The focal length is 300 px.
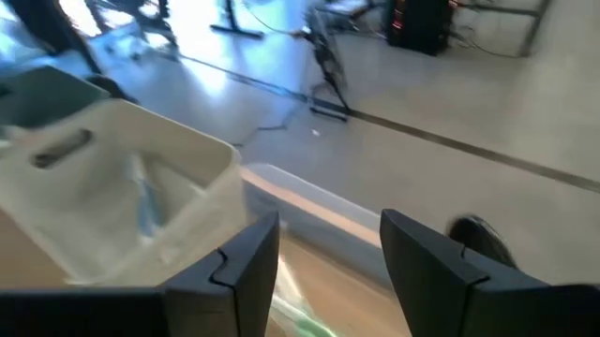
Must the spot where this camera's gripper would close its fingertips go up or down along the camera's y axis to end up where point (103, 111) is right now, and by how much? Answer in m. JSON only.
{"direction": "up", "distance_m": 0.077}

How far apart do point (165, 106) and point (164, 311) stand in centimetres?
234.7

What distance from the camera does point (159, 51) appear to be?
2.851 meters

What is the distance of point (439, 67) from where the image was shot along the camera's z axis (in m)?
2.234

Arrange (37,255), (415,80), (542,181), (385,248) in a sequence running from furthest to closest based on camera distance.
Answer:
(415,80) > (542,181) > (37,255) > (385,248)

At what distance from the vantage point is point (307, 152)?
1.644 meters

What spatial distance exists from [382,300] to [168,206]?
0.214 metres

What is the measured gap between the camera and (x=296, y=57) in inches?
98.80

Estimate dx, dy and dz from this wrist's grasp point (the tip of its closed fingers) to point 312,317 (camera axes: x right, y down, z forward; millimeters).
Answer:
(-6, 74, 77)

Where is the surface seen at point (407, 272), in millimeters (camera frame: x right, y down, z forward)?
(28, 29, 83)

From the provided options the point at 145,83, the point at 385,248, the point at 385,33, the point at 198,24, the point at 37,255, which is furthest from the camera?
the point at 198,24

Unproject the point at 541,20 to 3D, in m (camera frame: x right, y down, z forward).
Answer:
(1.730, -1.088, 2.204)

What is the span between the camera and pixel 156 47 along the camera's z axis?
2944 millimetres

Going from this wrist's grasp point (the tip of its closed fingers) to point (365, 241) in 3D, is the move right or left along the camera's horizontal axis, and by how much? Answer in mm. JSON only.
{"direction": "right", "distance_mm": 34}

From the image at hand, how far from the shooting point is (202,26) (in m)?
3.246

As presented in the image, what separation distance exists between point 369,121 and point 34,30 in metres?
2.995

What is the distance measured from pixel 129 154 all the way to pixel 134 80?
2.550 metres

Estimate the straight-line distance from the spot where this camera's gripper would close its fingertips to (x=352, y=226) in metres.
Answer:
0.123

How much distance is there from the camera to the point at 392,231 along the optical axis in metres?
0.092

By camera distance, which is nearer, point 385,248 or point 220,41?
point 385,248

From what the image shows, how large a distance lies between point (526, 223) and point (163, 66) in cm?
276.5

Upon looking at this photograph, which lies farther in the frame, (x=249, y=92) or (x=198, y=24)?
(x=198, y=24)

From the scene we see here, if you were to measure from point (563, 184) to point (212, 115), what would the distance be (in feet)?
6.343

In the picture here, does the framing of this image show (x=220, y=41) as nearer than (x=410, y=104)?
No

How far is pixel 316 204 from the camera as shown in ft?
0.757

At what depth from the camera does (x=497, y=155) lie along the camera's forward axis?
152.3 cm

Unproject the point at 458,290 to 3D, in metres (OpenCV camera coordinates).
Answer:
(0.031, 0.025, 0.061)
